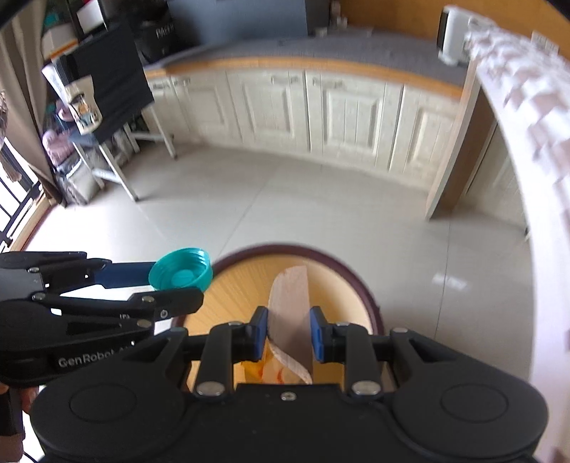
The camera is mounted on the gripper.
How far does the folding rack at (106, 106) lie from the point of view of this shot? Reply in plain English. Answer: 776 millimetres, roughly.
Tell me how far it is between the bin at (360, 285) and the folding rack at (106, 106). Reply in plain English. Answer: About 1145 millimetres.
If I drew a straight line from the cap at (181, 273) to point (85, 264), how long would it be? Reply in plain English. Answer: Best guess: 80 millimetres.
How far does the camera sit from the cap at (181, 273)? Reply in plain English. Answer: It's about 200 millimetres away.
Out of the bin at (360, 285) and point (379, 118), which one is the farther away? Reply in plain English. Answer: Point (379, 118) is farther.
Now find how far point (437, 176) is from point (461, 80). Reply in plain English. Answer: Around 371 millimetres, point to point.
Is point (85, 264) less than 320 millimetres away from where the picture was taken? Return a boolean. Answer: true
